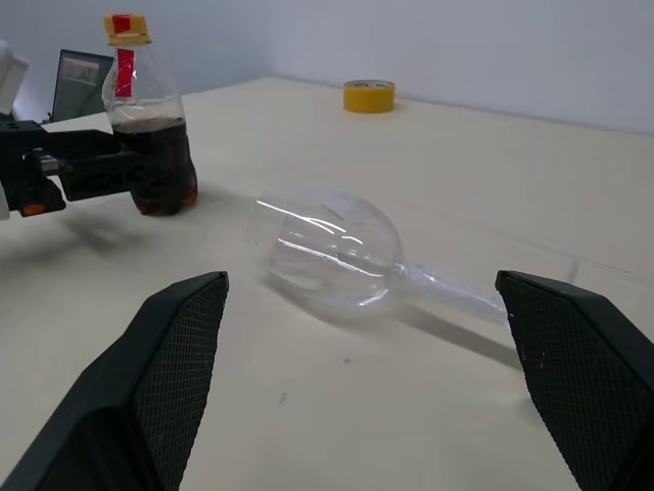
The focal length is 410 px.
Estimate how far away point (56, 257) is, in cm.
33.7
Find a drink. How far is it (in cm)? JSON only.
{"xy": [159, 138], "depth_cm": 34.5}
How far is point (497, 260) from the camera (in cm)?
32.9
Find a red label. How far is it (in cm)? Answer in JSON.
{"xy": [126, 55], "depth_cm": 31.3}
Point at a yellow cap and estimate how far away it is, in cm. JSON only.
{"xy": [126, 30], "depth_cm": 30.3}
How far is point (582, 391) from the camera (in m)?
0.070
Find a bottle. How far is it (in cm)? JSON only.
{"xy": [141, 97], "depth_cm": 32.7}
